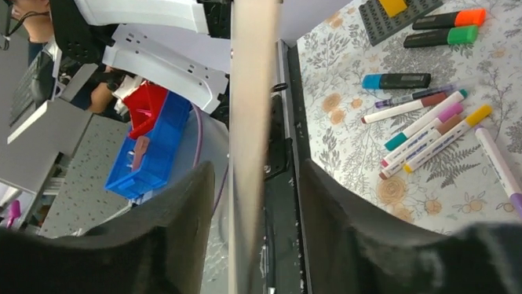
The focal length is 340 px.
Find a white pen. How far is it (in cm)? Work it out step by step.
Location: (483, 112)
Edges: (406, 170), (490, 107)
Span in pixels = √((490 - 406)² + (170 - 107)²) = 105 px
Physical span ≈ 12.2 cm
Depth = focal length · physical span / span in pixels = 340 · 12.2 / 105 = 39.5 cm
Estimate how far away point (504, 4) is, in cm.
46.8
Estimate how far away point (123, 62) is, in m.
0.527
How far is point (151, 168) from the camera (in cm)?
12.8
